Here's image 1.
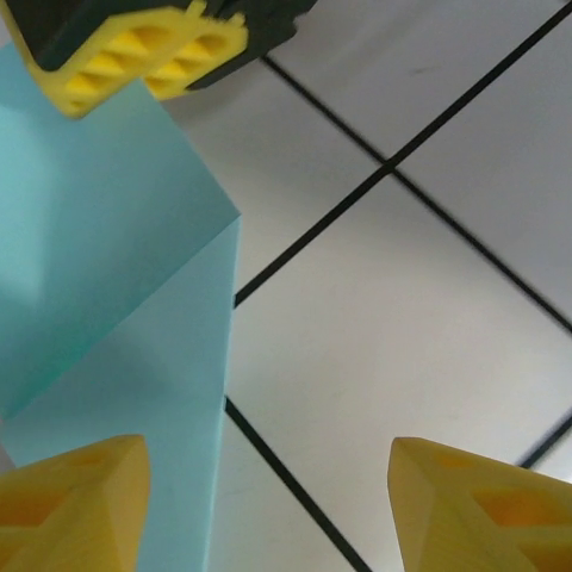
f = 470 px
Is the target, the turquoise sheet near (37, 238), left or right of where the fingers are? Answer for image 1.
left
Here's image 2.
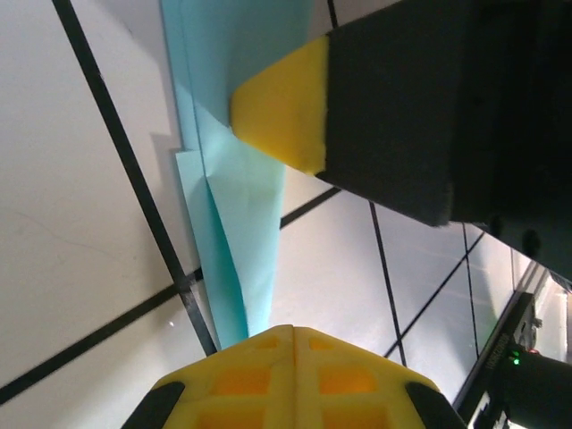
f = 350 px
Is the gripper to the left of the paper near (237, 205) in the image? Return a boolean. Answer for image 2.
false
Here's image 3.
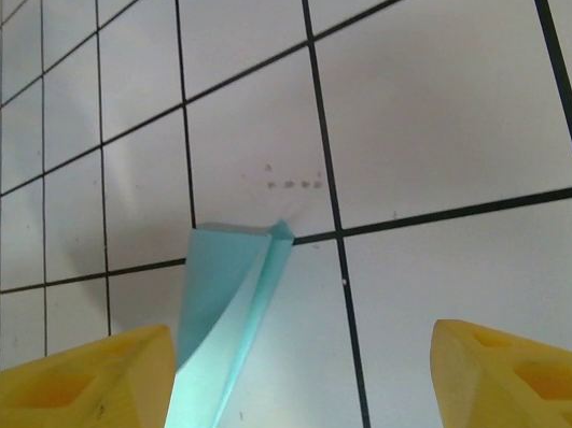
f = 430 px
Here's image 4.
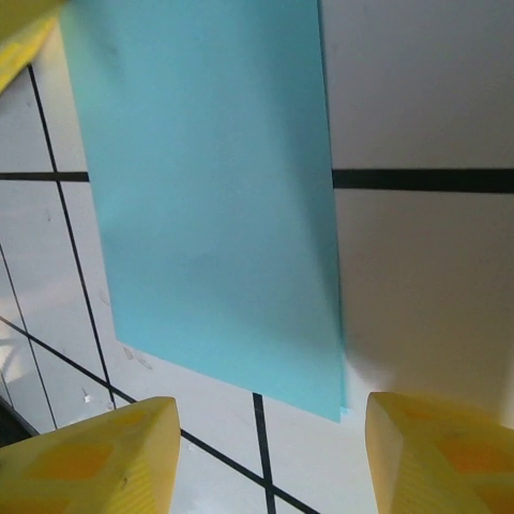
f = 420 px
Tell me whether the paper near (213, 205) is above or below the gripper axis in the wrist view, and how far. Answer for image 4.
3.5 centimetres up
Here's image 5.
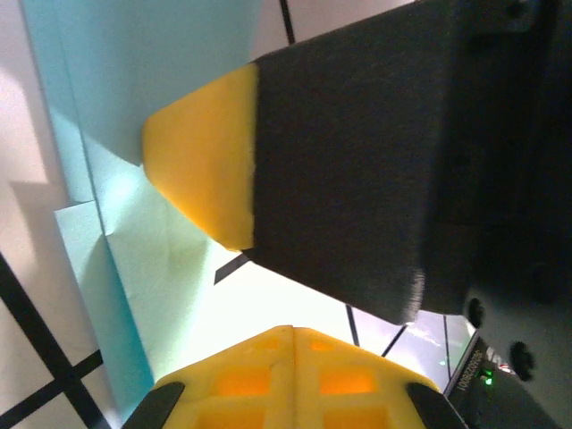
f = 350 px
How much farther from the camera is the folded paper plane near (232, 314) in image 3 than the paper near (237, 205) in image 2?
11.3 centimetres
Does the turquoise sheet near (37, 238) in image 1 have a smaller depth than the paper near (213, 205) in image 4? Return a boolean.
false
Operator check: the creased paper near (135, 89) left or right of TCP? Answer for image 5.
left
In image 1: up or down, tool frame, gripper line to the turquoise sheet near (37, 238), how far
2.5 centimetres up
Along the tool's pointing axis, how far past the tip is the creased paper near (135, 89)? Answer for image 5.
2.0 centimetres
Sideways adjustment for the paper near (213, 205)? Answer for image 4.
1.5 centimetres to the left
